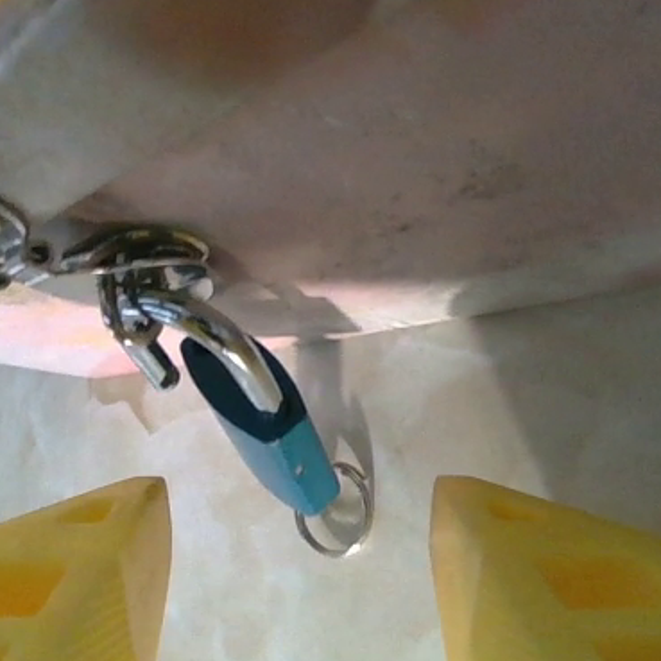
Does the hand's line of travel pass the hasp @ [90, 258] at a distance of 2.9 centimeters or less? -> No
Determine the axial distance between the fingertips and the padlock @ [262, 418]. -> 0.009 meters
